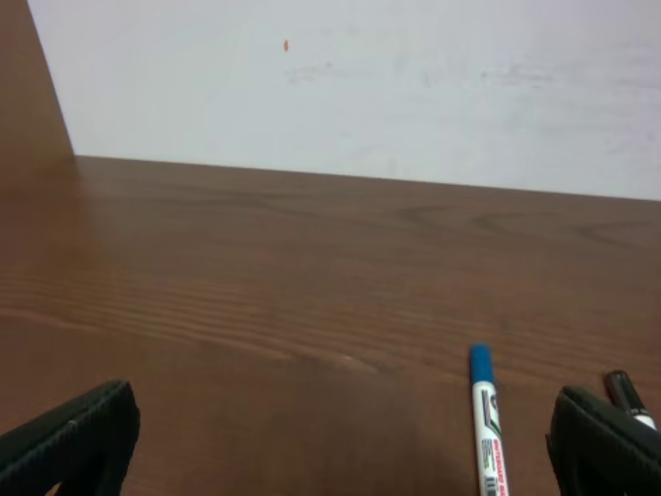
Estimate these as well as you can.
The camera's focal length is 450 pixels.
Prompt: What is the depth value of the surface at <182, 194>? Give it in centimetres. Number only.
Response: 60.4

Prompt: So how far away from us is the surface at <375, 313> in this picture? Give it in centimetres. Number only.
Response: 38.1

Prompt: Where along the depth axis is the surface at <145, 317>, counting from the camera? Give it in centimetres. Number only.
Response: 38.6

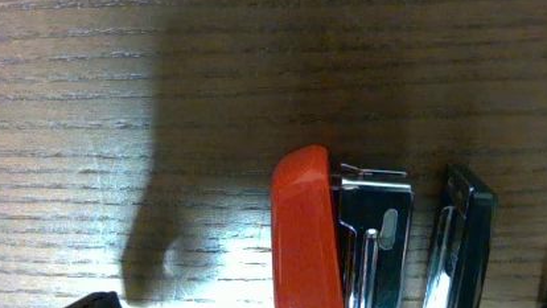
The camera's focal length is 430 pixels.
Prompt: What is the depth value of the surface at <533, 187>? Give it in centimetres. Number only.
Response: 8.7

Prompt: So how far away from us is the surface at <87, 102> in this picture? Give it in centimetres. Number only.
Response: 9.6

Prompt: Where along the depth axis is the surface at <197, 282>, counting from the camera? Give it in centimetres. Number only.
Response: 10.5

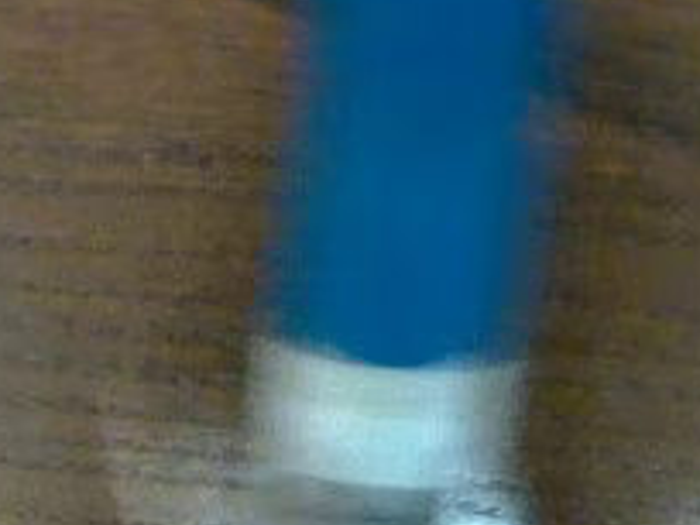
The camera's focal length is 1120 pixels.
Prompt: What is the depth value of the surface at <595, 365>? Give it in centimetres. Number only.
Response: 9.0

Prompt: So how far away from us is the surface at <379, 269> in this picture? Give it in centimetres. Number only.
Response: 7.7

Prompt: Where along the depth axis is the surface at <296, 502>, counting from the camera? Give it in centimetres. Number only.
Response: 8.9

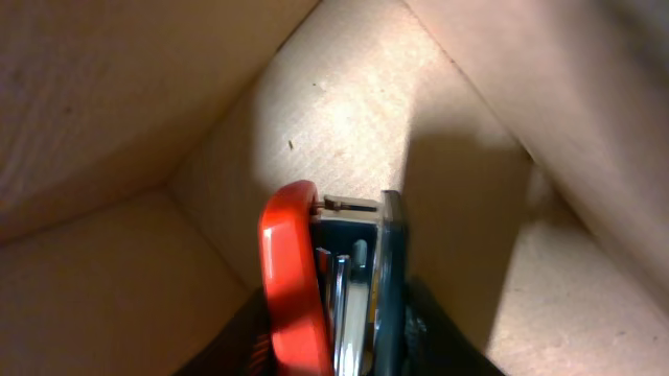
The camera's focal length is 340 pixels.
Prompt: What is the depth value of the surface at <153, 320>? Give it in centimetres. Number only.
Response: 12.7

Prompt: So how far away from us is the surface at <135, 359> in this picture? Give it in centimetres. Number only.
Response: 11.7

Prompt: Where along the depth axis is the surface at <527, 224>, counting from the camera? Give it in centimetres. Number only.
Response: 11.1

